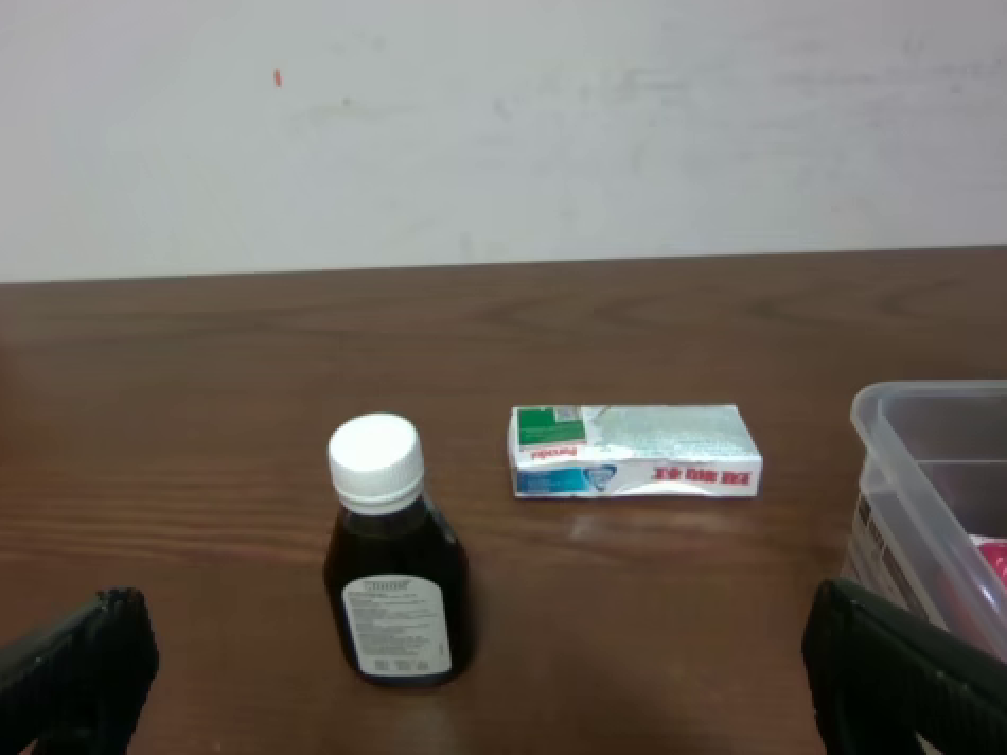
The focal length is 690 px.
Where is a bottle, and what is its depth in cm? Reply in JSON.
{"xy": [395, 573], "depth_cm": 23.3}
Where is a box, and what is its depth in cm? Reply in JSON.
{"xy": [982, 446], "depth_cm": 25.6}
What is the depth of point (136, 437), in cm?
42.6
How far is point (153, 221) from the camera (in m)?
0.61
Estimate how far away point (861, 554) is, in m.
0.25
